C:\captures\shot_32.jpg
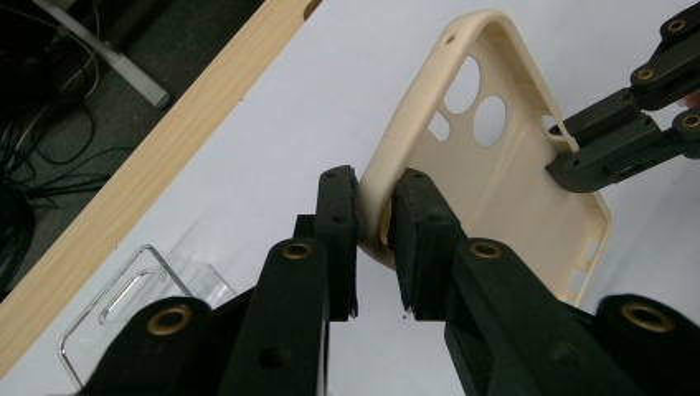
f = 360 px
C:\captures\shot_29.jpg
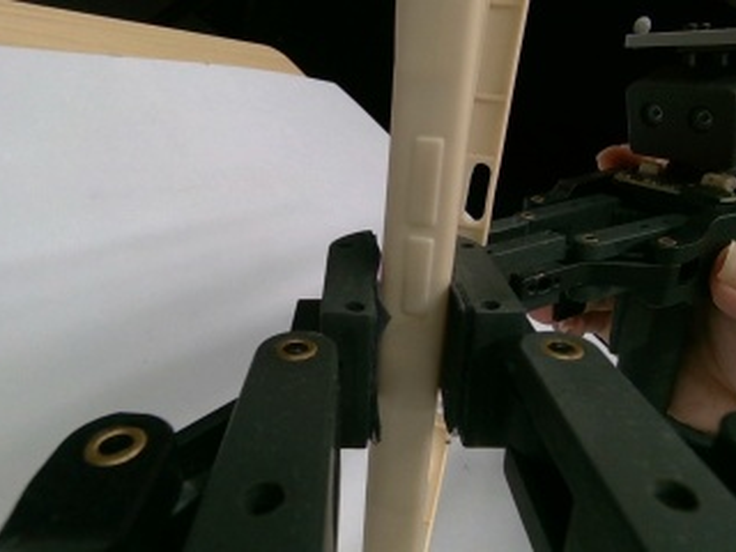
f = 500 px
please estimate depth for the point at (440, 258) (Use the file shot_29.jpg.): 0.086m
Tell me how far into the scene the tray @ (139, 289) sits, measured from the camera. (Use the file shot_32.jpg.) 0.338m
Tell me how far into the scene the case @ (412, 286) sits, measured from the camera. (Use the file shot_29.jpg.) 0.088m
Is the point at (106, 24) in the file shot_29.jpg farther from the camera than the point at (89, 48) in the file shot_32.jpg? No
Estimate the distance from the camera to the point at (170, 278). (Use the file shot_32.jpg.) 0.332m
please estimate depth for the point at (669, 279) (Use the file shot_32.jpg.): 0.236m
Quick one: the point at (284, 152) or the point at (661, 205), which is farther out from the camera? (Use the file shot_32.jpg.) The point at (284, 152)
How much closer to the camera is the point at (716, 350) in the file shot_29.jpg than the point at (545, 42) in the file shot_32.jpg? 0.111m
